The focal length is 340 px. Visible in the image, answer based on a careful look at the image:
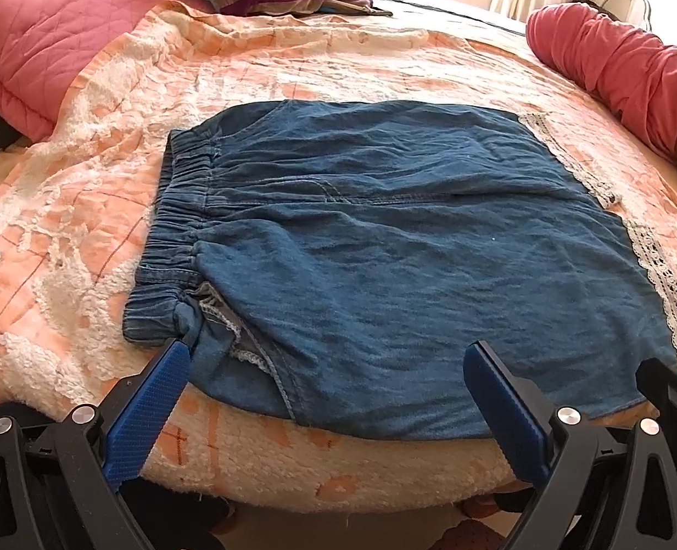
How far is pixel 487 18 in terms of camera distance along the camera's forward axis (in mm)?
1036

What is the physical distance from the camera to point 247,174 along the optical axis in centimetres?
24.7

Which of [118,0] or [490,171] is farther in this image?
[118,0]

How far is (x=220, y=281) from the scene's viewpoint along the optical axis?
171 mm

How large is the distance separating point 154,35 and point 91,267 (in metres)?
0.40

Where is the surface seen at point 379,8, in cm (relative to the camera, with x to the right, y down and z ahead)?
(13.0, -77.8, 75.8)

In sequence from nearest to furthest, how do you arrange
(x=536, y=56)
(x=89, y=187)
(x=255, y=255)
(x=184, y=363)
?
(x=184, y=363)
(x=255, y=255)
(x=89, y=187)
(x=536, y=56)

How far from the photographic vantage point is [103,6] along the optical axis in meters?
0.30

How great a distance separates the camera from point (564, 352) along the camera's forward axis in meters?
0.19

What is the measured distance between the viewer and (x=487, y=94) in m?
0.47

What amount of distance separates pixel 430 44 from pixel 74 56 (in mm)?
659

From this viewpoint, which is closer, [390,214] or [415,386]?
[415,386]

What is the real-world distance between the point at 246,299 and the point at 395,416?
0.316 ft

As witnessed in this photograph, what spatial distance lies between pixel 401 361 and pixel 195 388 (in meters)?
0.11

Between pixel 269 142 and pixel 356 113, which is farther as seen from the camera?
pixel 356 113

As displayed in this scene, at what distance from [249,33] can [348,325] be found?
54.1 cm

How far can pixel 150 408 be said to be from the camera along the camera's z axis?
0.08m

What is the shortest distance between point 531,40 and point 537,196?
2.852ft

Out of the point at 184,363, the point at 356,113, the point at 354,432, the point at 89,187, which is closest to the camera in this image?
the point at 184,363

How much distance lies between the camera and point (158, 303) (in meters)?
0.17

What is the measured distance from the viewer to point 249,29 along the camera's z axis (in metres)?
0.48

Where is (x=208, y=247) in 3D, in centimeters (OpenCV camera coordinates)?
(-7.7, -1.5, 18.9)

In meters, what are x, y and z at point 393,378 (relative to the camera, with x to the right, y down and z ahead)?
(0.029, 0.054, 0.170)
